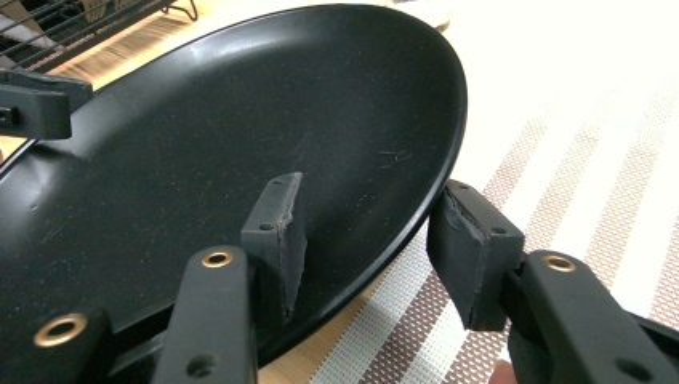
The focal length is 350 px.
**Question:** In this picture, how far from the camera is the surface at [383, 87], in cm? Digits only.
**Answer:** 15.7

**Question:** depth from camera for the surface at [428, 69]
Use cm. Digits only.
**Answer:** 13.4

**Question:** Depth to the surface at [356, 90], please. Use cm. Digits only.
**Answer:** 16.8

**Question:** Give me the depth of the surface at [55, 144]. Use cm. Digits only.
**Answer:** 19.6

